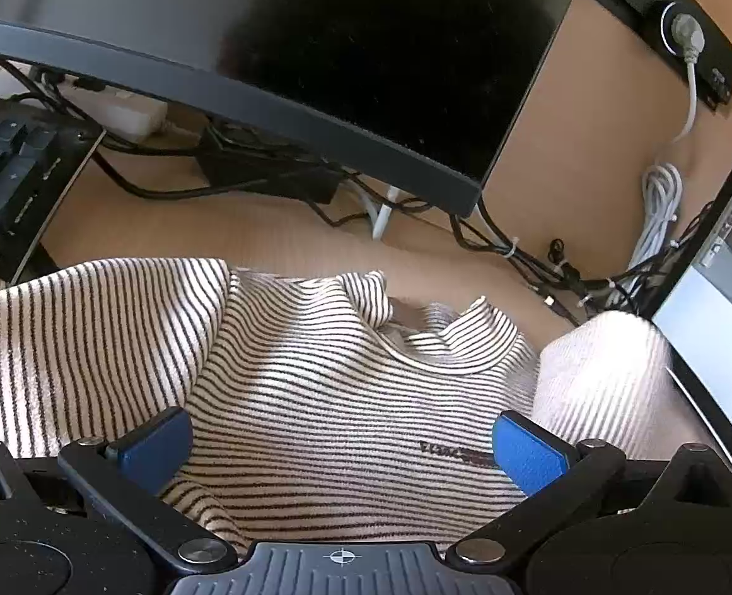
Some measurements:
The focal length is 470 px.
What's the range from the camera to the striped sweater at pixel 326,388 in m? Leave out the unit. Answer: 0.198
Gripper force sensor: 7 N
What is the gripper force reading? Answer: The gripper force reading is 7 N.
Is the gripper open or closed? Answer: The gripper is open.
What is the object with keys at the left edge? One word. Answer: Keyboard
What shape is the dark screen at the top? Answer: It looks like a wide rectangle.
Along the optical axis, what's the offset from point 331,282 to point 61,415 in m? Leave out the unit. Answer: -0.129
